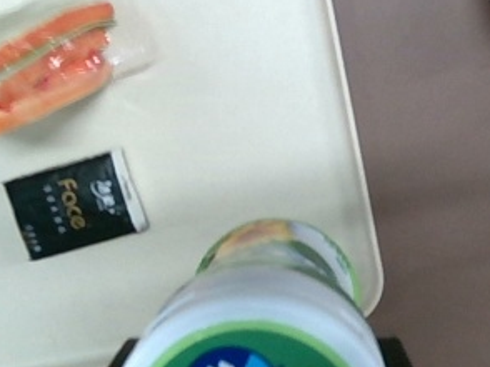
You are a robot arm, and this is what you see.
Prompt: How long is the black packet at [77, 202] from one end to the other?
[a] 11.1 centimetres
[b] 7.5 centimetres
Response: [b] 7.5 centimetres

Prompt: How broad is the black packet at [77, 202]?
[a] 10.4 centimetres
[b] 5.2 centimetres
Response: [b] 5.2 centimetres

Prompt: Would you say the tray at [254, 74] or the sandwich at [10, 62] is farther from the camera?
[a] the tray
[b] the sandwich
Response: [a] the tray

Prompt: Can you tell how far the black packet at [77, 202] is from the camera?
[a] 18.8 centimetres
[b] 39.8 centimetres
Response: [b] 39.8 centimetres

